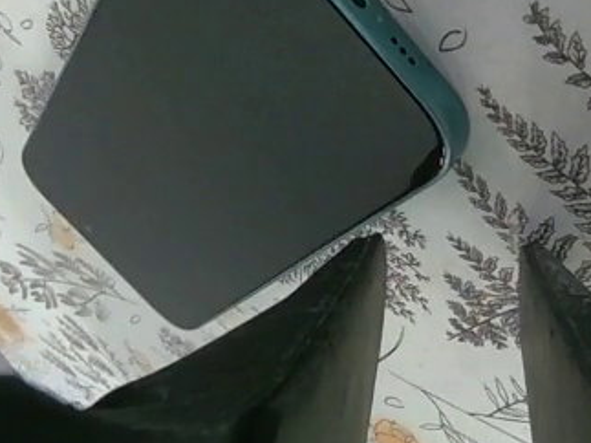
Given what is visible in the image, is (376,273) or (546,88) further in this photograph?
(376,273)

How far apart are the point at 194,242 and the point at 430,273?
2.80 inches

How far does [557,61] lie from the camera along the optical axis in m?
0.115

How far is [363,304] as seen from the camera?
14.1cm

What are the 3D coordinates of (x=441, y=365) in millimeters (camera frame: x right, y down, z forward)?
(36, 35, 190)

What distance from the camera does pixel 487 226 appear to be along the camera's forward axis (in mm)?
148

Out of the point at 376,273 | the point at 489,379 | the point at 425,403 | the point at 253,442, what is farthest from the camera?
the point at 425,403

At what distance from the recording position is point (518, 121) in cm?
12.7

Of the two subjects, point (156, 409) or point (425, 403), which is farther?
point (425, 403)

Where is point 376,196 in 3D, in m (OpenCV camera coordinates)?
(0.016, -0.005, 0.154)

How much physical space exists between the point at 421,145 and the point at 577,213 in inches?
1.17

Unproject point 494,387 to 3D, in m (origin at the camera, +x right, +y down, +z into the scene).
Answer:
(0.047, 0.039, 0.181)

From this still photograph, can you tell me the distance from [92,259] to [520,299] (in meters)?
0.182

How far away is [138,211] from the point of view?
0.226 meters

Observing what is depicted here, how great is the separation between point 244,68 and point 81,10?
0.059 m

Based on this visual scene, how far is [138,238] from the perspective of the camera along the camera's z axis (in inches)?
9.36

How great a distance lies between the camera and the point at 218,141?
17.8cm

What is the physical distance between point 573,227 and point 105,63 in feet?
0.370

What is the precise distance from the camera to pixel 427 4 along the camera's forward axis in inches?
4.93

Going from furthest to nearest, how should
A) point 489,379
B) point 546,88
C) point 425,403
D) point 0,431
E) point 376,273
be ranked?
1. point 425,403
2. point 489,379
3. point 376,273
4. point 546,88
5. point 0,431

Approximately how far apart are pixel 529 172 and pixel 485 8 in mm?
31

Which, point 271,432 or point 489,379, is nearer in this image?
point 271,432

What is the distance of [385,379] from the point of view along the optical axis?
0.694 ft
